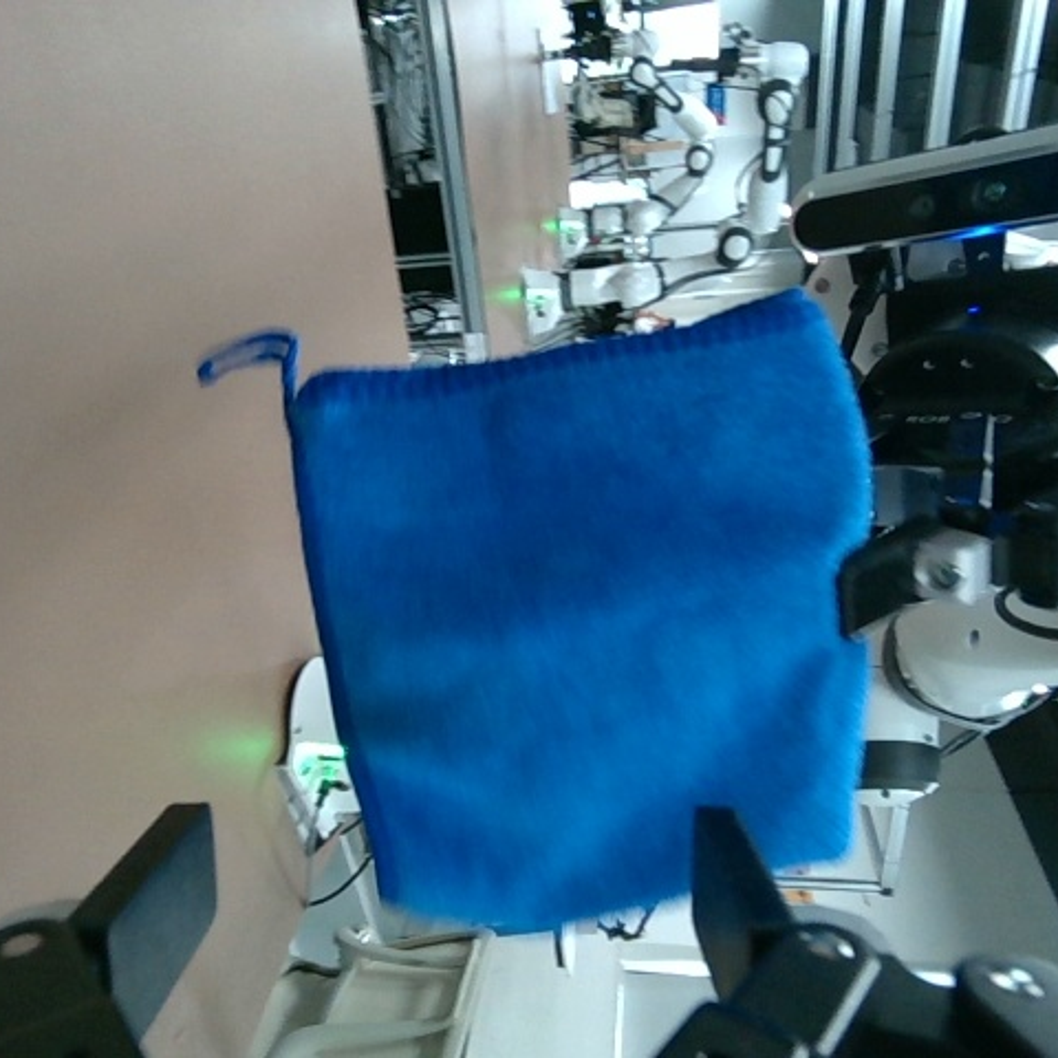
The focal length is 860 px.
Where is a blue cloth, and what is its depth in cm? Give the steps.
Location: (576, 549)
Edges: (560, 350), (656, 899)
Span in pixels = √((656 - 560)² + (899 - 350)²) = 557 px
Physical span ≈ 17.3 cm
Distance = focal length · physical span / span in pixels = 860 · 17.3 / 557 = 26.7 cm
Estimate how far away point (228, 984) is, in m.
0.841
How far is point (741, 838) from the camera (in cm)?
13.6
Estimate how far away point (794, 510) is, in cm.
25.0
